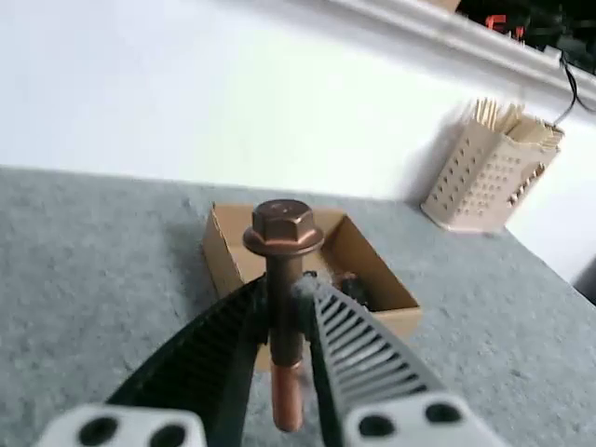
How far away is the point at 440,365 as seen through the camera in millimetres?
375

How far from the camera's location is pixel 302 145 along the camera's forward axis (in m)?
0.526

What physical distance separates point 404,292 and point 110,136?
329 millimetres

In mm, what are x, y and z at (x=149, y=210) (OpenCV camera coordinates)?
(-150, -12, 425)

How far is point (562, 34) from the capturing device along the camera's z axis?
597 millimetres

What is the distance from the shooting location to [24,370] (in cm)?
25.2

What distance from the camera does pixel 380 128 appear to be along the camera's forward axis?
1.818ft

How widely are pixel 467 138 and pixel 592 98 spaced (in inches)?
8.80

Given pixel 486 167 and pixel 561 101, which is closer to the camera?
pixel 486 167

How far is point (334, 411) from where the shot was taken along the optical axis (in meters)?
0.081

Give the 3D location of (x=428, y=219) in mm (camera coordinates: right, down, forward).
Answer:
(198, -5, 632)

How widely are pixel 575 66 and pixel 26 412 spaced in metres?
0.734

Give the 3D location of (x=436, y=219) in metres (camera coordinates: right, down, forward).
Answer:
(0.208, -0.005, 0.630)

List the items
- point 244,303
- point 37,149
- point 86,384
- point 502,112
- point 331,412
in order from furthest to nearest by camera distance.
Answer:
point 502,112 → point 37,149 → point 86,384 → point 244,303 → point 331,412

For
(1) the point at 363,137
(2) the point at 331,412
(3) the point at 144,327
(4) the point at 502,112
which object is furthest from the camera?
(4) the point at 502,112

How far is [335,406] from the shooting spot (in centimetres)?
8.1

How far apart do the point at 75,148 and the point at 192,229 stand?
0.471 feet

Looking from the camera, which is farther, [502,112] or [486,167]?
[502,112]

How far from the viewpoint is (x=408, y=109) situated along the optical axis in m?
0.553

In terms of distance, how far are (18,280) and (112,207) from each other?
0.122 meters

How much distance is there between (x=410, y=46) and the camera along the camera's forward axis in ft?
1.629

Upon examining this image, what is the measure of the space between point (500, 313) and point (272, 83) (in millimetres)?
363

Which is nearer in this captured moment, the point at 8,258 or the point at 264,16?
the point at 8,258
